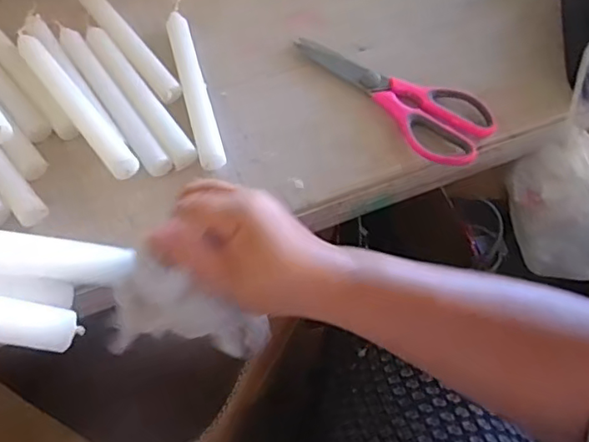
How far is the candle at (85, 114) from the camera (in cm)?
49.1
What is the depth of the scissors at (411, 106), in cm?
53.2
